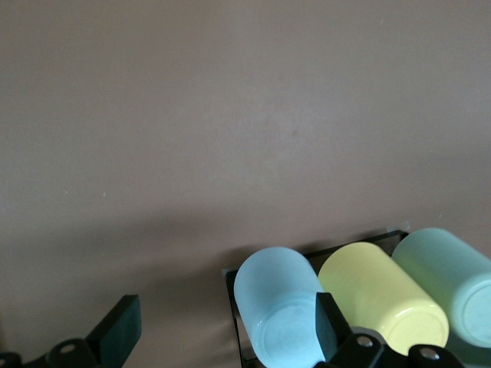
In the tool frame, what's the up-or-down component of the offset to the blue cup at (x=280, y=314) from the tool axis? Tell me briefly.
Approximately 2.4 centimeters down.
Does the end effector need a leftward or rightward shift to align with the blue cup at (x=280, y=314)? Tell me briefly.
The blue cup at (x=280, y=314)? right.
In order to align with the green cup at (x=453, y=280), should the arm translate left or right? Tell me briefly.
Easy: right.
How far is it from the fingertips to the yellow cup at (x=380, y=294)? Tell me briefly.
Estimated at 11.3 centimeters.
find the forward offset of the green cup at (x=453, y=280) from the fingertips along the tool axis
Tell me briefly.
About 6.6 centimeters along the axis.
